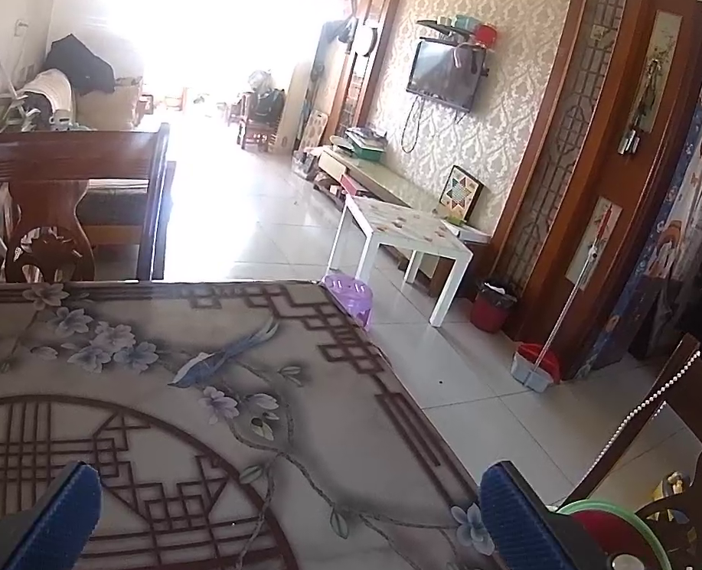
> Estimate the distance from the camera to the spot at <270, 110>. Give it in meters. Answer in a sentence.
It's 4.86 m away.
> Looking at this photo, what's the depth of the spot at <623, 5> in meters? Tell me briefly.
Estimated at 1.86 m.
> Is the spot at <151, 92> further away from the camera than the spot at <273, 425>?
Yes
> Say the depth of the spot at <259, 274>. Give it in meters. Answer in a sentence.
The spot at <259, 274> sits about 2.41 m away.
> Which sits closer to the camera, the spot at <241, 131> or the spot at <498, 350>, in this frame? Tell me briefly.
The spot at <498, 350>, it seems.
